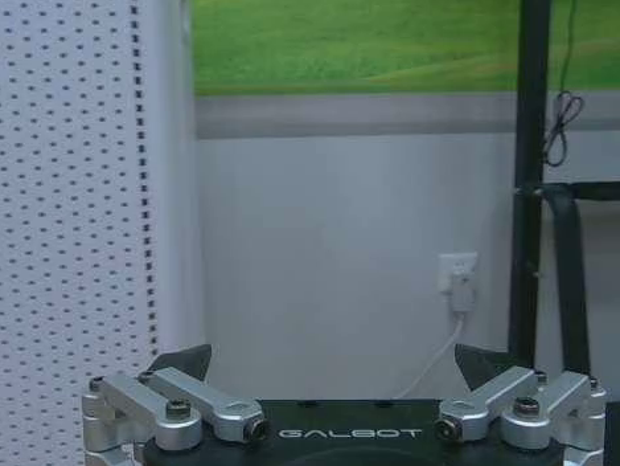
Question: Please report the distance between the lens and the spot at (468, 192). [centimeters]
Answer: 112.2 centimeters.

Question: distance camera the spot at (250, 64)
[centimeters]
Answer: 104.8 centimeters.

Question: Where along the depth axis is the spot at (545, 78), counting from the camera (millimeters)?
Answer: 960 millimeters.

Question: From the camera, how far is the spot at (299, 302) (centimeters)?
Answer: 112.6 centimeters.

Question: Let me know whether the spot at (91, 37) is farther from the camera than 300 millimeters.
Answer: Yes.

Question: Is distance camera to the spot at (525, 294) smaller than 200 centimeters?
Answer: Yes.

